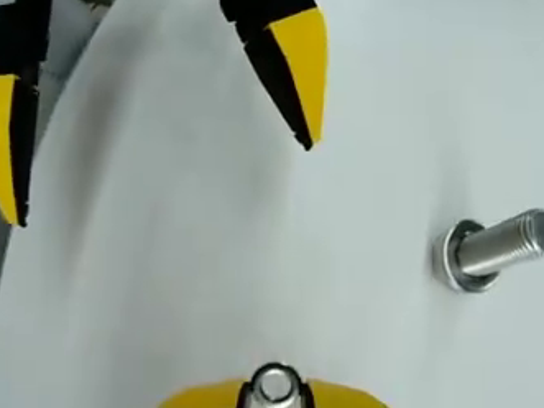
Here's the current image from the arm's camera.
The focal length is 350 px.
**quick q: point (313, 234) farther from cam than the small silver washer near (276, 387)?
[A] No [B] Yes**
B

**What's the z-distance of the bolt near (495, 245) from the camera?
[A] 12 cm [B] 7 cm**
A

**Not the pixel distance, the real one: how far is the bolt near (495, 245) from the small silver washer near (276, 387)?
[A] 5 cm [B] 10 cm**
B

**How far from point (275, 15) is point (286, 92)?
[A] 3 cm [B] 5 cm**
A

